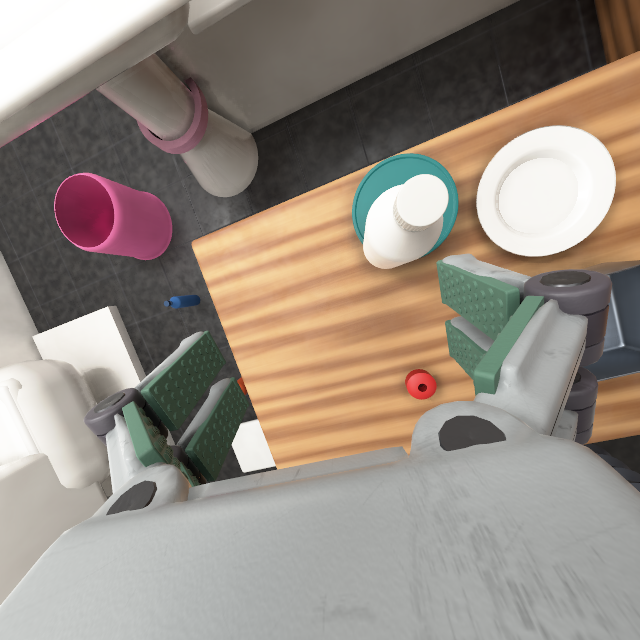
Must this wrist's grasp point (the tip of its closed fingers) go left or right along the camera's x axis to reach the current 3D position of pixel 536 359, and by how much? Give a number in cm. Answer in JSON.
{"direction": "right", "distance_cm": 3.7}

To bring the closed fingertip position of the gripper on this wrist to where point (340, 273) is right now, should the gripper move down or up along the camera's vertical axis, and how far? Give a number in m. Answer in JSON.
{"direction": "up", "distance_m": 0.099}

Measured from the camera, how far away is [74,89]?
0.492 m

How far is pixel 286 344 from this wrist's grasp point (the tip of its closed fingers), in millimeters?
390

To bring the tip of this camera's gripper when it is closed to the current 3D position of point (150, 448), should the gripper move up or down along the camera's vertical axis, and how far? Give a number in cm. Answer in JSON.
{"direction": "down", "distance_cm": 1.8}

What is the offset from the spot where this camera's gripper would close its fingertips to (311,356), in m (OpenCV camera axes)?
(-0.022, 0.062, 0.377)

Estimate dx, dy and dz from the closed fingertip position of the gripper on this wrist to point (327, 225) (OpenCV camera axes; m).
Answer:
(0.009, -0.185, 0.333)

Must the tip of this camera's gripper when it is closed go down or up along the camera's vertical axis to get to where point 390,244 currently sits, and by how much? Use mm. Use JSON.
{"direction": "up", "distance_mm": 83}

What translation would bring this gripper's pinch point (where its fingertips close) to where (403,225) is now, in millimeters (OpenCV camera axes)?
(60, -85, 66)

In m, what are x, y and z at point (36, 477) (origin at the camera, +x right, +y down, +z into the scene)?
(-1.149, 0.638, 1.019)

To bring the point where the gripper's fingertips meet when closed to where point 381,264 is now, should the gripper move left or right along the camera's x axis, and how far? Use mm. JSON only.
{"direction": "right", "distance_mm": 78}

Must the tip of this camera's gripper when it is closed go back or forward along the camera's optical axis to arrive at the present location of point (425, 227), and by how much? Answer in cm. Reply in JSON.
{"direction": "forward", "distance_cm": 6.2}

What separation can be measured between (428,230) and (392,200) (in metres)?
0.042

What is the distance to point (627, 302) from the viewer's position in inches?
15.39

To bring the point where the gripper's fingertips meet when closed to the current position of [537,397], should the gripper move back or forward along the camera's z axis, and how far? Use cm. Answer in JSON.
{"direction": "back", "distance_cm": 8.6}

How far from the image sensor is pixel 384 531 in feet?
0.088

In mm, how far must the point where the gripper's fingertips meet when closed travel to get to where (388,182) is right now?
372

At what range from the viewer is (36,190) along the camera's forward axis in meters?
1.440

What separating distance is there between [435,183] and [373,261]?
184 millimetres
